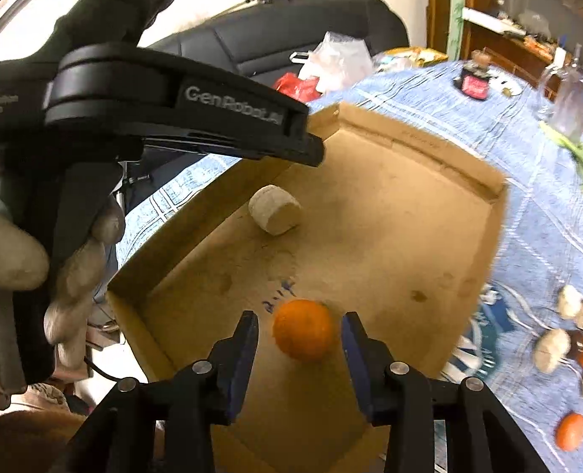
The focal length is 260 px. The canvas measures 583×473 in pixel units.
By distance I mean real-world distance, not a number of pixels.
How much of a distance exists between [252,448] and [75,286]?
0.439 ft

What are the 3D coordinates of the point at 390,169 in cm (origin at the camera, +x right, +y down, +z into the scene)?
(9.5, -6.6, 23.4)

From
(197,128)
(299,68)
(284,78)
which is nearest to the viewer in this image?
(197,128)

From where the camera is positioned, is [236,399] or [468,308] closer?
[236,399]

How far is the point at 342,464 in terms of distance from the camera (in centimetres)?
10.6

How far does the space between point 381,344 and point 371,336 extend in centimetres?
7.3

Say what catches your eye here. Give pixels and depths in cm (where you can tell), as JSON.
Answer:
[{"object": "shallow cardboard box", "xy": [428, 137], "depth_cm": 21.1}, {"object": "orange", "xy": [306, 331]}]

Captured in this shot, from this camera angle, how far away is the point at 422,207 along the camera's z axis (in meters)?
0.20

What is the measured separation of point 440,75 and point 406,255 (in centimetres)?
40.8

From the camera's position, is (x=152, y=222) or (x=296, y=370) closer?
(x=296, y=370)

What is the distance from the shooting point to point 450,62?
1.328 ft

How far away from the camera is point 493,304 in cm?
14.8

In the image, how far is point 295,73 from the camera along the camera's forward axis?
0.89 m

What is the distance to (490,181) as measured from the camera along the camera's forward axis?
182 mm

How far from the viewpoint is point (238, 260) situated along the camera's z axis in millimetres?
195

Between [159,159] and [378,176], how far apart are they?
3.069 ft

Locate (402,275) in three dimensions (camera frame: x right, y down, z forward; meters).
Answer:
(0.079, 0.027, 0.172)

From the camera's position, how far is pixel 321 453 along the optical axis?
0.11 metres
